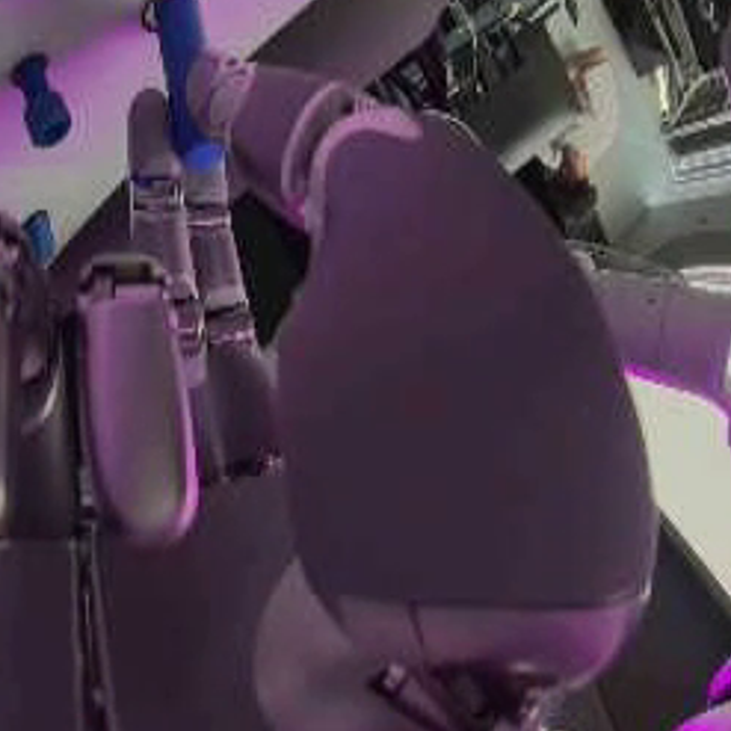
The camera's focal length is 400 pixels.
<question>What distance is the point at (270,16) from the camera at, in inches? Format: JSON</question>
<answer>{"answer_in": 6.5}</answer>
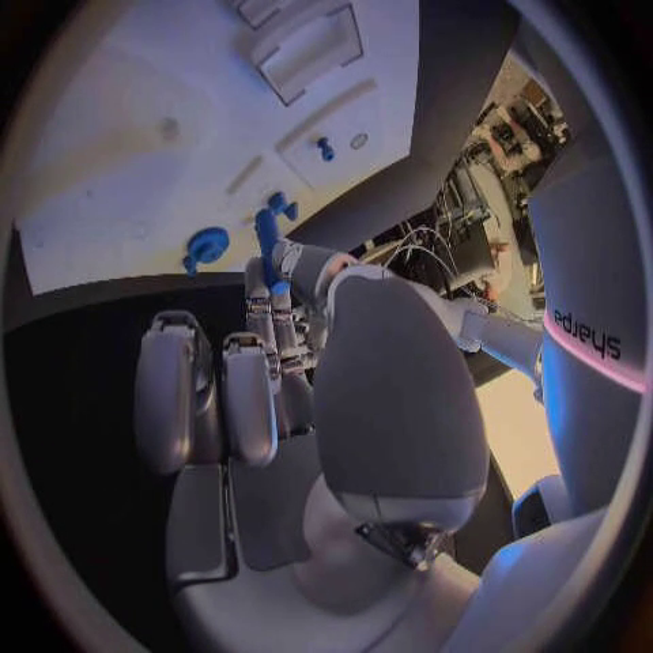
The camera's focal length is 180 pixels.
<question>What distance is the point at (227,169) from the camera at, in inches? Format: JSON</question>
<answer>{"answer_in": 5.6}</answer>
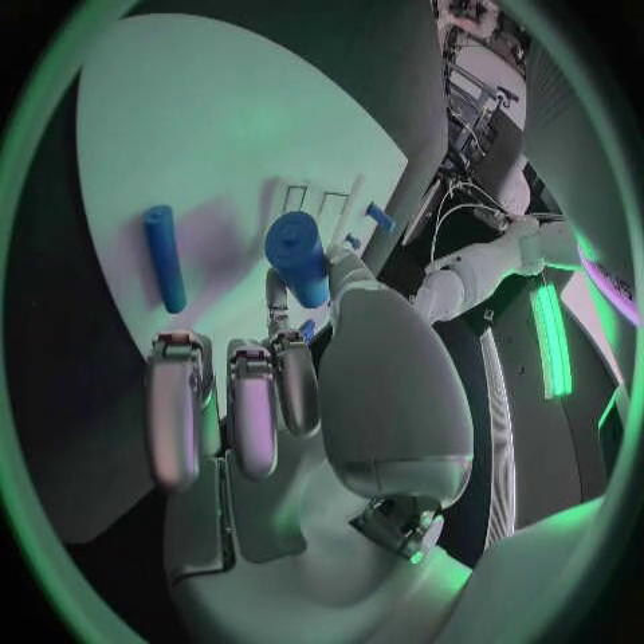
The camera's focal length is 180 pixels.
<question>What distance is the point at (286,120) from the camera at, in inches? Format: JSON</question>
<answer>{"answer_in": 3.3}</answer>
